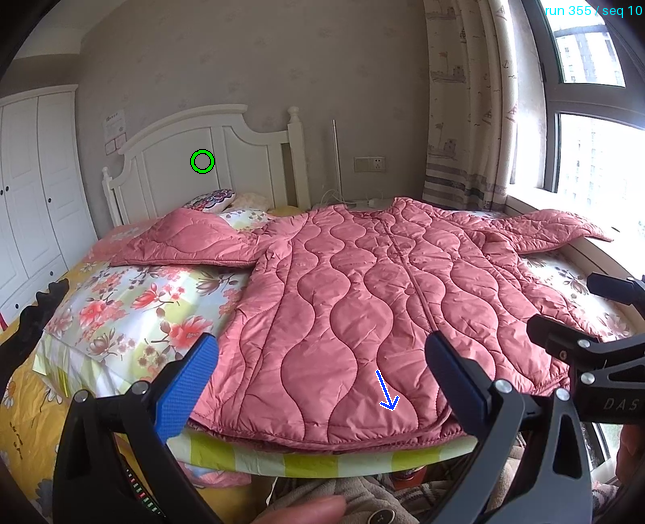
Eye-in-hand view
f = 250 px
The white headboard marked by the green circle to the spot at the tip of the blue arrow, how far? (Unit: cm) 151.3
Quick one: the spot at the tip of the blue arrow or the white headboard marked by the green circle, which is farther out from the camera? white headboard marked by the green circle
